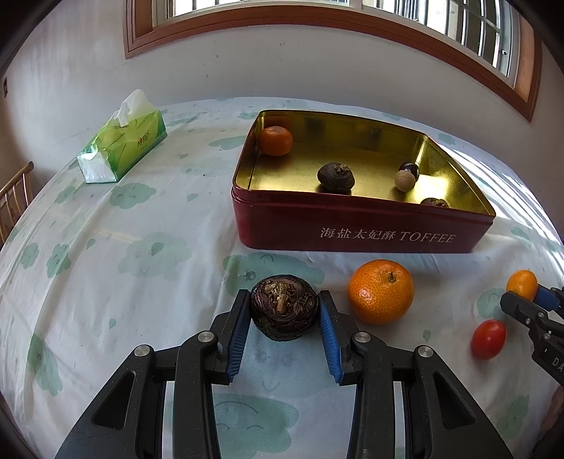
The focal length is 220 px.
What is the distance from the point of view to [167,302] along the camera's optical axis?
0.418 ft

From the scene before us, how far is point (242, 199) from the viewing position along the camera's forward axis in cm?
13.0

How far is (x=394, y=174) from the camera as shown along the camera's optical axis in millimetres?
239

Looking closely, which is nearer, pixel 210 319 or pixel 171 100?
pixel 210 319

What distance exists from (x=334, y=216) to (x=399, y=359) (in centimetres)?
9.2

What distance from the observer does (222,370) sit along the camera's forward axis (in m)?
0.064

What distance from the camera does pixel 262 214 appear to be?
0.135 m

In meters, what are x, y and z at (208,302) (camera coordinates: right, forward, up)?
(-0.049, 0.130, -0.041)

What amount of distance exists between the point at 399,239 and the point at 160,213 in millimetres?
209

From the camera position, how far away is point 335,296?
0.446ft

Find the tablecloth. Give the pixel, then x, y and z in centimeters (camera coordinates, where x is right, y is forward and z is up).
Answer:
(106,247), at (-16.6, 15.3, -0.8)

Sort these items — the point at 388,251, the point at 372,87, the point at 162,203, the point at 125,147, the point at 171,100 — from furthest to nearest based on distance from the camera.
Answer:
the point at 171,100, the point at 372,87, the point at 125,147, the point at 162,203, the point at 388,251

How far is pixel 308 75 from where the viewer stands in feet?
1.591

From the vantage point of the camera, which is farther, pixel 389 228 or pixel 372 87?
pixel 372 87

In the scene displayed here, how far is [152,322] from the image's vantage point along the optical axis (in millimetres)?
117

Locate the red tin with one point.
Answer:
[363, 229]

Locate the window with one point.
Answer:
[317,21]

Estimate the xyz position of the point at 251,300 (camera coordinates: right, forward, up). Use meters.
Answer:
(-0.017, 0.112, -0.033)

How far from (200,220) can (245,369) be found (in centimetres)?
12.4

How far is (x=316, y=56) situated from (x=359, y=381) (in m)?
0.673
